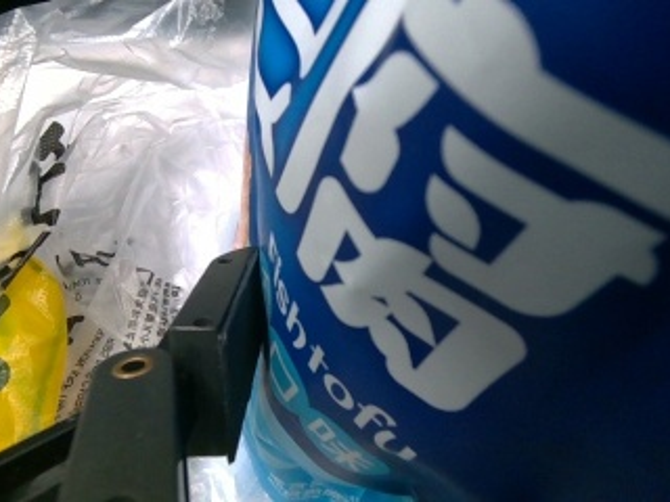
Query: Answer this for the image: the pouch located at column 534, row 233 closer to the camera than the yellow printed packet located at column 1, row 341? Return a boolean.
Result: True
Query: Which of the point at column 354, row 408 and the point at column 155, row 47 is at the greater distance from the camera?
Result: My answer is the point at column 155, row 47.
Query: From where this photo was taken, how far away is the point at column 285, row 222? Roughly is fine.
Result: Maybe 68 millimeters.
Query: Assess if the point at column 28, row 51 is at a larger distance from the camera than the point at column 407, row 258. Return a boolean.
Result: True
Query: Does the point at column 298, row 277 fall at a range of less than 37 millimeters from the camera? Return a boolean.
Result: False
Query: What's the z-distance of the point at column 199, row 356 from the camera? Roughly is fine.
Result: The depth is 71 millimeters.
